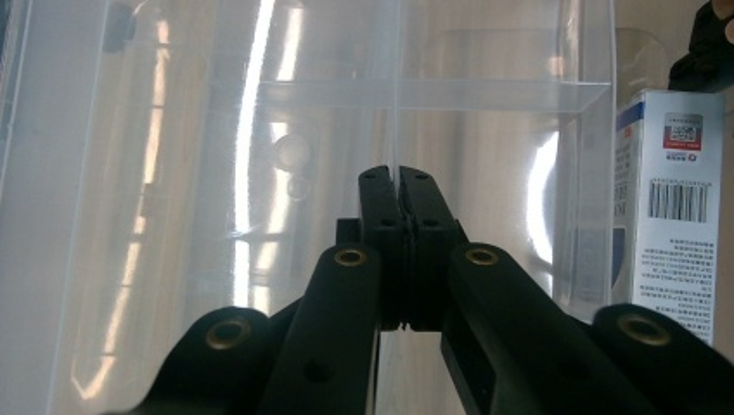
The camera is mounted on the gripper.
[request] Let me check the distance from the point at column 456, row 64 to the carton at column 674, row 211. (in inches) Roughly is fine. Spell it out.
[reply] seven inches
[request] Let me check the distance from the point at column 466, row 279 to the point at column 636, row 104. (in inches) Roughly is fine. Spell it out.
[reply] seven inches
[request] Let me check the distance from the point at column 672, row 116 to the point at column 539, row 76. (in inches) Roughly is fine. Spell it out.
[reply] four inches
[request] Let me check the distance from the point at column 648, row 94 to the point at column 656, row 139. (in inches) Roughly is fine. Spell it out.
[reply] one inch
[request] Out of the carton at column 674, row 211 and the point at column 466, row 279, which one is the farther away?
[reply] the carton at column 674, row 211
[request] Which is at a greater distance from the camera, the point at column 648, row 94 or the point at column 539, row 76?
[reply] the point at column 539, row 76
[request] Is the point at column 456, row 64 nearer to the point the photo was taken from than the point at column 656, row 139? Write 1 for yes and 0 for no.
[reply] 0
